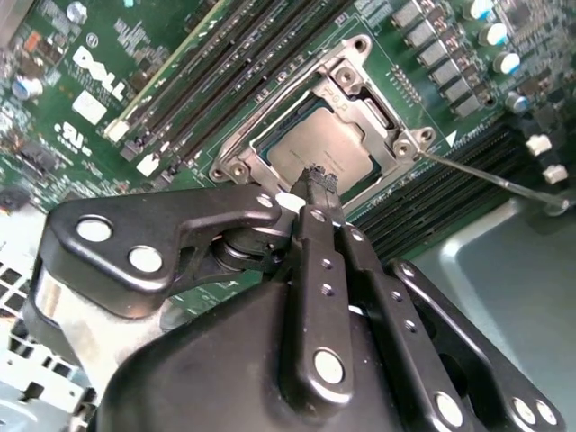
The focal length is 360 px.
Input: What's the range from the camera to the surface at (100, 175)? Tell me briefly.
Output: 7.6 inches, roughly.
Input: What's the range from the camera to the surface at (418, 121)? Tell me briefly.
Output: 6.9 inches, roughly.
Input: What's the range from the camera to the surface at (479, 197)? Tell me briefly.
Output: 7.7 inches, roughly.
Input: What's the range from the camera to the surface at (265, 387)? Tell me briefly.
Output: 2.4 inches, roughly.
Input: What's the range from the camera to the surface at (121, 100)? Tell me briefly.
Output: 6.7 inches, roughly.
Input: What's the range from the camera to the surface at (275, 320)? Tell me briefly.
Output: 3.0 inches, roughly.
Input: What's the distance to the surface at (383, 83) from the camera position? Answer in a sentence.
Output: It's 6.5 inches away.
